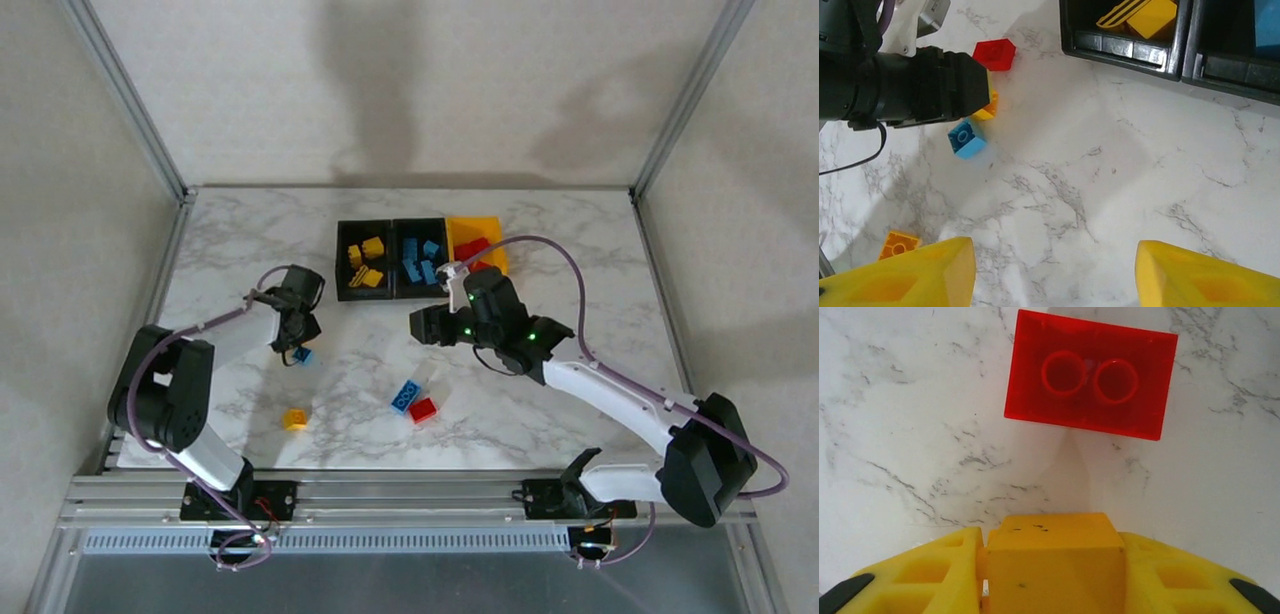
Question: Fingertips to the small light-blue plastic brick near (966, 137): how far?
A. 52 centimetres
B. 15 centimetres
C. 28 centimetres
Answer: C

